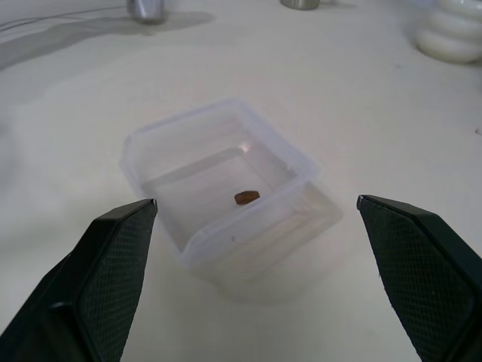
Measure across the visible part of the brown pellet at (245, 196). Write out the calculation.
Actual size ≈ 1.8 cm
Opposite edges: (236, 202), (257, 191)
Apparent size = √((257 - 236)² + (202 - 191)²) = 24 px
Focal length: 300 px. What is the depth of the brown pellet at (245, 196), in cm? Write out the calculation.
Distance = focal length × actual size / apparent size = 300 × 1.8 / 24 = 22.5 cm
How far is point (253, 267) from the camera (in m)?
0.197
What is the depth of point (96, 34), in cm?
41.5
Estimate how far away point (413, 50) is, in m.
0.458
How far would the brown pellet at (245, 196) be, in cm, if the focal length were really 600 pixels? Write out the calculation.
Distance = focal length × actual size / apparent size = 600 × 1.8 / 24 = 45.0 cm
